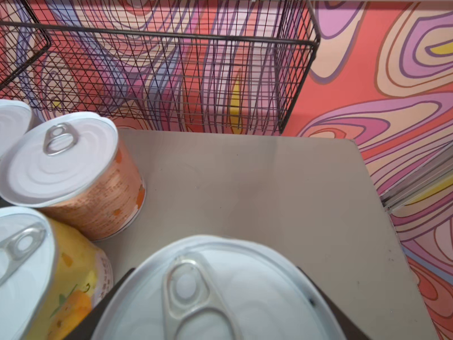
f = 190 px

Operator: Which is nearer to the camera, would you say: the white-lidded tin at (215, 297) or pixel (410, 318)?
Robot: white-lidded tin at (215, 297)
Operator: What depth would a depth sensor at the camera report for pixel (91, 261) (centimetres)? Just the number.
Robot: 11.1
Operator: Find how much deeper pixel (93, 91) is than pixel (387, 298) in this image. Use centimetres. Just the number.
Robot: 26.6
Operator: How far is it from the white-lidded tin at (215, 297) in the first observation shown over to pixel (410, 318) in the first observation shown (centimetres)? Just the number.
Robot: 14.1
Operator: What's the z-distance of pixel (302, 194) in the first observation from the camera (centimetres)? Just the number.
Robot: 17.9
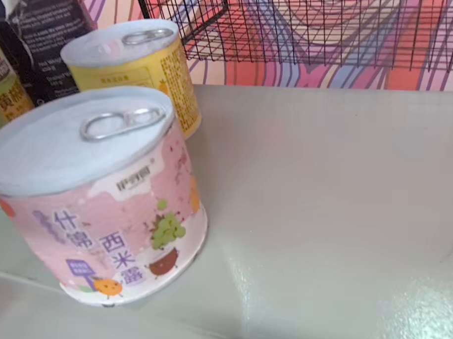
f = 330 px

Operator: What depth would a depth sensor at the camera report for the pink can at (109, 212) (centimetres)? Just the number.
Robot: 12.8
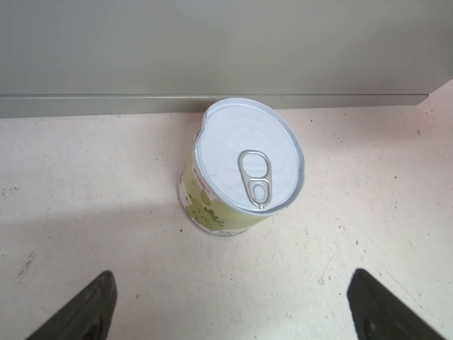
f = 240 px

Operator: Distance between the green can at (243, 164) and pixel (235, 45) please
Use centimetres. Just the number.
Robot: 8.2
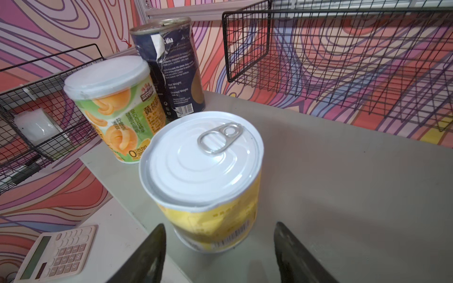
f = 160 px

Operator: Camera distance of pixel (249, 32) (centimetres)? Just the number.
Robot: 38.7
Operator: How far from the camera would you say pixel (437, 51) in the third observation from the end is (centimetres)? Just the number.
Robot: 38.3
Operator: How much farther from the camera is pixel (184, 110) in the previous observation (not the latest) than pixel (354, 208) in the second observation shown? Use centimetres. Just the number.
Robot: 5.0
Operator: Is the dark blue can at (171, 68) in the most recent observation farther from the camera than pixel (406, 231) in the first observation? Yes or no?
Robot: No.
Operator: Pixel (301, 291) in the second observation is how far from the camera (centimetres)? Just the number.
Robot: 13.5
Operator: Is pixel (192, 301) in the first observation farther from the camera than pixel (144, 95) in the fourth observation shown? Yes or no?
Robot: No.
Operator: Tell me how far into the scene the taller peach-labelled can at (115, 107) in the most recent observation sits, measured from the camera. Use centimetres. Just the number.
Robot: 14.3
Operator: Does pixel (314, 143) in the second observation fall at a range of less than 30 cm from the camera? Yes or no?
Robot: Yes.
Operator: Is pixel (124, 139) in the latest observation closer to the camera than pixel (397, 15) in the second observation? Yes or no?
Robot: Yes.
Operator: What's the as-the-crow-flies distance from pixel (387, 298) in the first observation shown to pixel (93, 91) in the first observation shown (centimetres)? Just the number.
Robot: 54.5
